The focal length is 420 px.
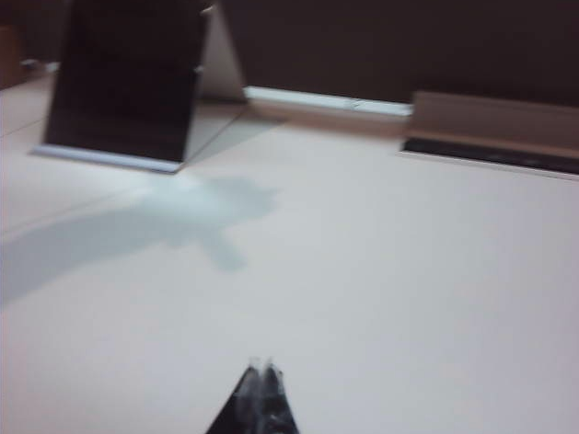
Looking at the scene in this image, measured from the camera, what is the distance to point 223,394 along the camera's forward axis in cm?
24.7

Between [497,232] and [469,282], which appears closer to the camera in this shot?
[469,282]

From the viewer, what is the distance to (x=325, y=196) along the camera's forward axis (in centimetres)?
44.8

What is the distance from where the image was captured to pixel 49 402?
0.793 ft

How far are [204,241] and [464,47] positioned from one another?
0.46 m

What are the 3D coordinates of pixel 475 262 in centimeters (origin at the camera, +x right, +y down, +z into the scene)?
(15.9, 3.9, 35.6)

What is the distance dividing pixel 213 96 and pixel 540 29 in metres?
0.49

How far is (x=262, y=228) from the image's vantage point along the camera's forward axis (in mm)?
394

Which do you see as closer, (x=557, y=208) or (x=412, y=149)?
(x=557, y=208)

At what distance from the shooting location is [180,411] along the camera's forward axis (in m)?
0.24

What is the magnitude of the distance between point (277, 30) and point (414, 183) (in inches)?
13.24

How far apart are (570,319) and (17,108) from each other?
75.7cm

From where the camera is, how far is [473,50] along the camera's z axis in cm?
57.5

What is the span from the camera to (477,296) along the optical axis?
1.051ft

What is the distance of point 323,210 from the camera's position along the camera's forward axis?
16.68 inches

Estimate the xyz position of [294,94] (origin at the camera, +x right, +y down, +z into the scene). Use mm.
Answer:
(8, -202, 688)

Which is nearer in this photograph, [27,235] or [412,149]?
[27,235]

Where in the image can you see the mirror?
[121,82]
